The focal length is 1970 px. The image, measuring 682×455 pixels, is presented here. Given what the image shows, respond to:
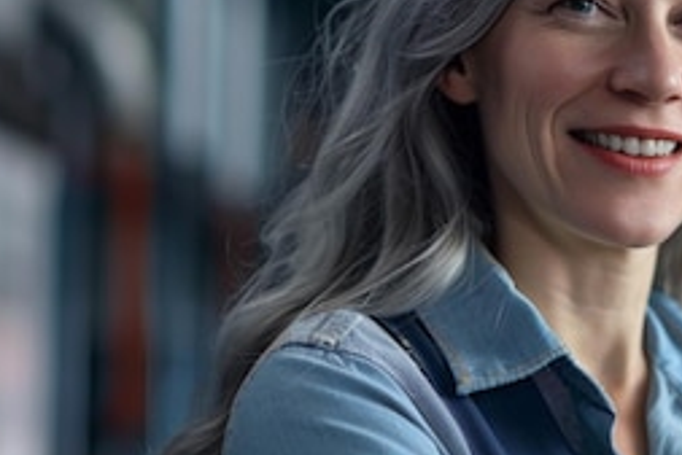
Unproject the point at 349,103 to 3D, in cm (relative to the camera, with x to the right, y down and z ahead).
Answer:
(1, -12, 198)

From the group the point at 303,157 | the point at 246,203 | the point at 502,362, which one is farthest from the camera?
the point at 246,203

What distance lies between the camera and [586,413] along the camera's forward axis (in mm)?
1836

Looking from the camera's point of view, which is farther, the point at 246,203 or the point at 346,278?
the point at 246,203

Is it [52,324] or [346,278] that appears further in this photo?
[52,324]

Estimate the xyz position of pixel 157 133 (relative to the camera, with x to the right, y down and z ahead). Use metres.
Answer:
(-0.93, -0.48, 10.16)

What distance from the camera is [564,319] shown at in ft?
6.33

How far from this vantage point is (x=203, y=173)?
36.2ft

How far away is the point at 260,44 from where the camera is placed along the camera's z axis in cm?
1607

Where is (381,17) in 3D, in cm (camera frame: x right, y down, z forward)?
(4, -21, 193)

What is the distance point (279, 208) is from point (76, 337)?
6707 mm

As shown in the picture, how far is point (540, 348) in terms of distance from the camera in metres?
1.82

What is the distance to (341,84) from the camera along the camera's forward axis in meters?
2.19

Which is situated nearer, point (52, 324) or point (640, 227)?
point (640, 227)

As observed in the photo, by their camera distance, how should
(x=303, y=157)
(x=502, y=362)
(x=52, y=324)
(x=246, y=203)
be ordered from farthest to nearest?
(x=246, y=203) → (x=52, y=324) → (x=303, y=157) → (x=502, y=362)

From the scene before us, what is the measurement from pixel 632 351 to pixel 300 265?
1.12 feet

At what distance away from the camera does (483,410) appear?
1.79 m

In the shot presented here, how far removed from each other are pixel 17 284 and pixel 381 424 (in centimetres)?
648

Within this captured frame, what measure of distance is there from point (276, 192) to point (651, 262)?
1.72ft

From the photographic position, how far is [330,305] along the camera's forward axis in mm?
1835

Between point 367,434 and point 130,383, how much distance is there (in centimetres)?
808

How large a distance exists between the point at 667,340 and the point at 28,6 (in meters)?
6.17

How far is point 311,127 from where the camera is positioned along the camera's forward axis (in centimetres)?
235
